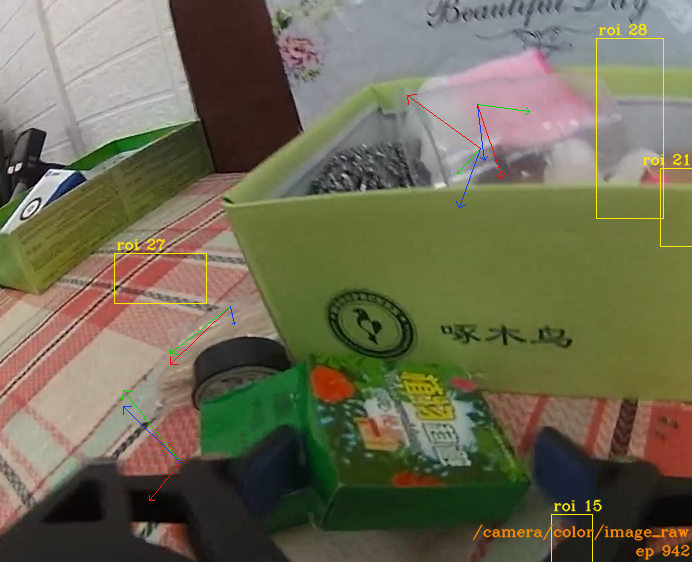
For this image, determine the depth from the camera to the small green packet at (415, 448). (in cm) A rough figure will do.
12
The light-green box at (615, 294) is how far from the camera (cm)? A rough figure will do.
13
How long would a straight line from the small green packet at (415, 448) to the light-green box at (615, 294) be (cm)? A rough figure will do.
8
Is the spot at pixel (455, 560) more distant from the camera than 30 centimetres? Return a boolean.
false
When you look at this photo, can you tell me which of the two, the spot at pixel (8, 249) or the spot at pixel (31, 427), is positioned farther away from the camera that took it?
spot at pixel (8, 249)
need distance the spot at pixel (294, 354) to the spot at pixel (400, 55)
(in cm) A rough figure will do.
29
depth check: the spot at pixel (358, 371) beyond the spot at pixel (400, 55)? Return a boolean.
false
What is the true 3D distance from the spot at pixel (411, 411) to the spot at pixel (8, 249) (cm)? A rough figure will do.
45
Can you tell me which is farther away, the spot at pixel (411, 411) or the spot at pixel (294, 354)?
spot at pixel (294, 354)
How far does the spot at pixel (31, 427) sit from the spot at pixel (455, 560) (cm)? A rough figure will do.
25
